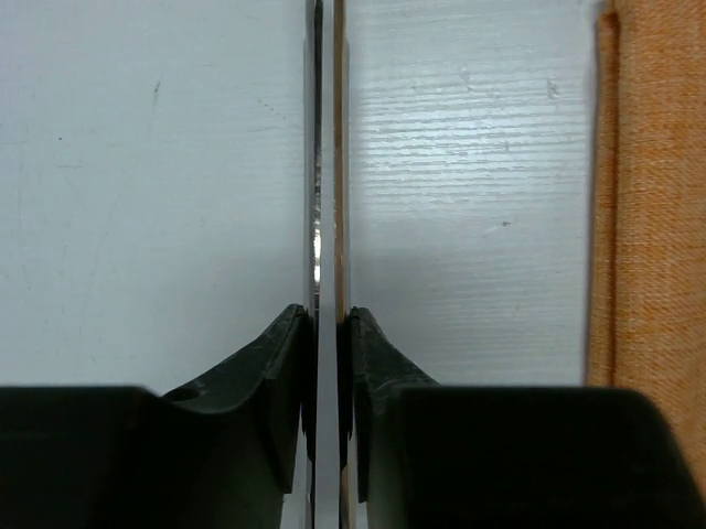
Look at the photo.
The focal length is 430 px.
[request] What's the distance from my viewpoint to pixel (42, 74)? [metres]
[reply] Depth: 0.177 metres.
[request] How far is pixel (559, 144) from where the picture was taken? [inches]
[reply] Pixel (559, 144) sits about 6.3 inches away.
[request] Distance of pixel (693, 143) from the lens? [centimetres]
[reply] Maybe 14.9 centimetres.
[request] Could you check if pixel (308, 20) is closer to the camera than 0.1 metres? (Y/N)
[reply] N
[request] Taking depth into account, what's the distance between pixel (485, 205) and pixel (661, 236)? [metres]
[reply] It's about 0.061 metres.
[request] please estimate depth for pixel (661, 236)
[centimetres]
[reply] Maybe 15.2 centimetres.
